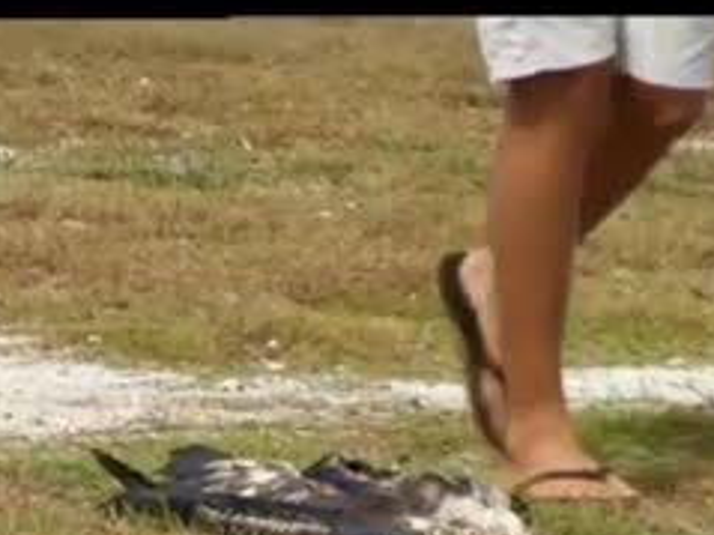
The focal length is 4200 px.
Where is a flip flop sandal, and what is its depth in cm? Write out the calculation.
Position in the image: (470, 348)
Edge pixels: (446, 255), (497, 449)
Apparent size = √((497 - 446)² + (449 - 255)²) = 201 px
True size ≈ 22.9 cm
Distance from the camera = focal length × true size / apparent size = 4200 × 22.9 / 201 = 478.5 cm
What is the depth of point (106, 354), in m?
5.50
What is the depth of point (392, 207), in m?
5.48
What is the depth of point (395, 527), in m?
5.20
